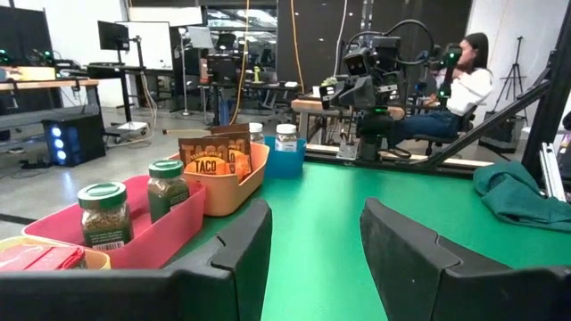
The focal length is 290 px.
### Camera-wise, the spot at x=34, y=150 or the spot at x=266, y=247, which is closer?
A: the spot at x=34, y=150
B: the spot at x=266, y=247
B

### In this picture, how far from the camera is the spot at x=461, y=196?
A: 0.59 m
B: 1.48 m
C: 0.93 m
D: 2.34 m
A

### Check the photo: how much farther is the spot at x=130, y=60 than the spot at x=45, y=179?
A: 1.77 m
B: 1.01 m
A

